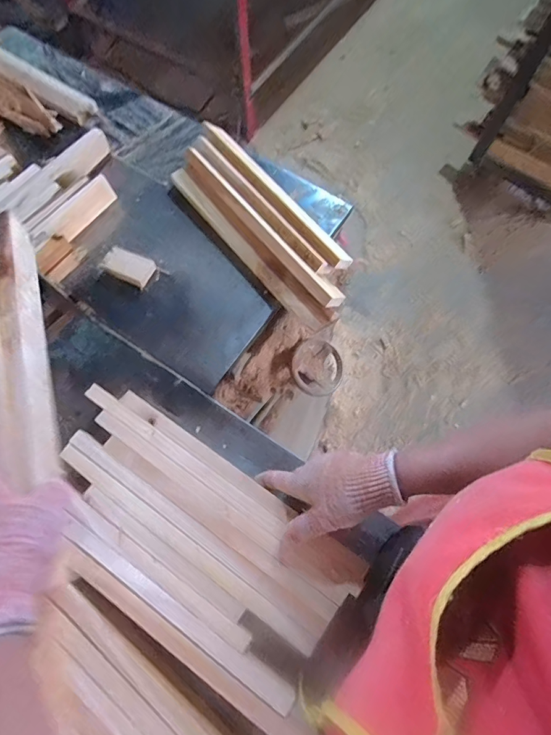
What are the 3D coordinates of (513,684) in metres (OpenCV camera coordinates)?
(0.111, 0.148, 0.183)

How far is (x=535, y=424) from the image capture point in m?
1.48

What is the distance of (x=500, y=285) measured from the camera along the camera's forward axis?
6.120 ft

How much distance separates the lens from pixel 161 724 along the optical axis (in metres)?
0.40

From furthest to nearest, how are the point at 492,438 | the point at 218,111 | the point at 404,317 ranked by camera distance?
the point at 218,111 > the point at 404,317 > the point at 492,438

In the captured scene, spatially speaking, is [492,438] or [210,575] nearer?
[210,575]

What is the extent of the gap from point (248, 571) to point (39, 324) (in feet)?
1.21

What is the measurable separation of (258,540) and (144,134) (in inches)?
29.88

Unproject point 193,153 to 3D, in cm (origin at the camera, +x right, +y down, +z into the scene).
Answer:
(-14.6, -37.8, 69.1)

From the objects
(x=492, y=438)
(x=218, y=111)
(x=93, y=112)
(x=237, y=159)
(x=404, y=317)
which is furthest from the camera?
(x=218, y=111)

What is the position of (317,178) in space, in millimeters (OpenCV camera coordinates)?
(217, -972, 2008)

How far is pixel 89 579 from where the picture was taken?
17.30 inches

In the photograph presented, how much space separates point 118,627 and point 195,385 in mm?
304

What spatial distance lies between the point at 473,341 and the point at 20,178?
1.55 meters

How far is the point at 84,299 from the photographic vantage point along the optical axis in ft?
2.03

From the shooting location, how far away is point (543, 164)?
1.62m

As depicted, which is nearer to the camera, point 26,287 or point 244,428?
point 26,287

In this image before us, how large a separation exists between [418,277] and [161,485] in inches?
62.04

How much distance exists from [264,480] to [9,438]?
27.6 centimetres

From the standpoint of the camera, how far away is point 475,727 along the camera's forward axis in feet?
0.59

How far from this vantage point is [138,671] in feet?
1.35

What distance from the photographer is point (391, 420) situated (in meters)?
1.47

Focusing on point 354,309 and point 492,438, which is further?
point 354,309
